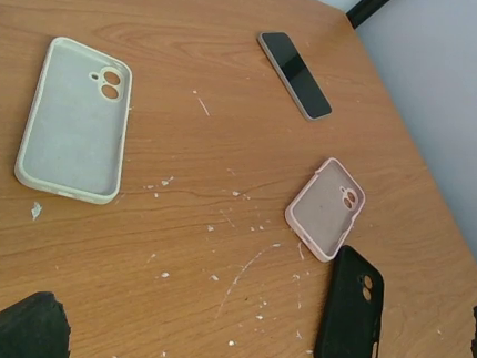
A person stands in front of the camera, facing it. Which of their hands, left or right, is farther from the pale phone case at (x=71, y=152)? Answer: left
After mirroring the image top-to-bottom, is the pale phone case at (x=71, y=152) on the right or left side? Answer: left
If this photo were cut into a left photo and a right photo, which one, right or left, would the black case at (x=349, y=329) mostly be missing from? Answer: left
